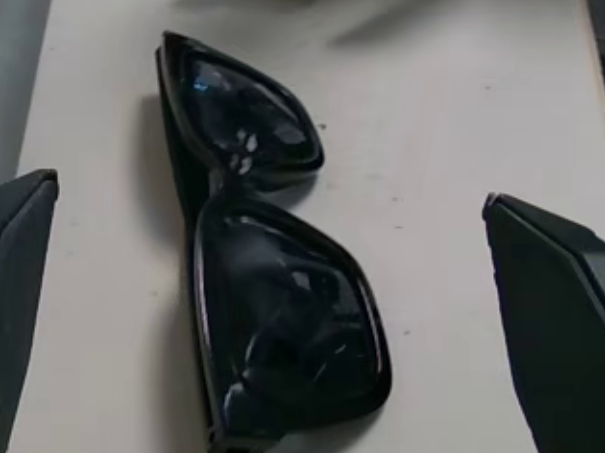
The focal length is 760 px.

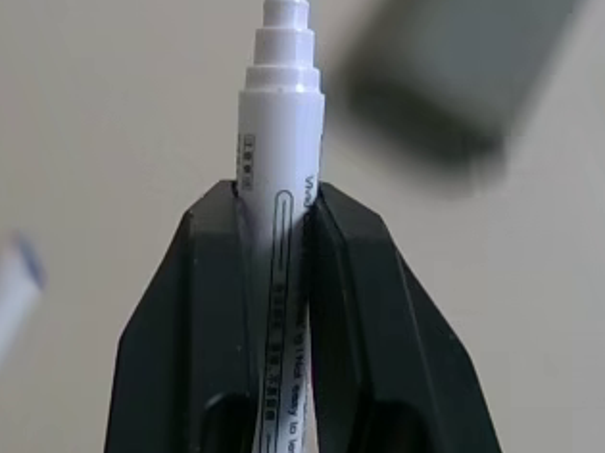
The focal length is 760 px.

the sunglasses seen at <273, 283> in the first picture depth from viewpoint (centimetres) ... 20.4
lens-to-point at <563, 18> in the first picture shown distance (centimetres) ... 32.3
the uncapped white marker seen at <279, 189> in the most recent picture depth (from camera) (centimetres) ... 11.5
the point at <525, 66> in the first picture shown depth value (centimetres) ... 29.8
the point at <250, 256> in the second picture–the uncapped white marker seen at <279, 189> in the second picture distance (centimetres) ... 1.1
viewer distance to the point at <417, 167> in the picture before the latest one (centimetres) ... 25.5
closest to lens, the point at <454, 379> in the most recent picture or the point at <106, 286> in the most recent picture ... point at <454, 379> in the most recent picture
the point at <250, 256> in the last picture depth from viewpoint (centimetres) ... 11.7
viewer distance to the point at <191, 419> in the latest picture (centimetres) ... 8.1
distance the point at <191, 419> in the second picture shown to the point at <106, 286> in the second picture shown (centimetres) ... 15.8
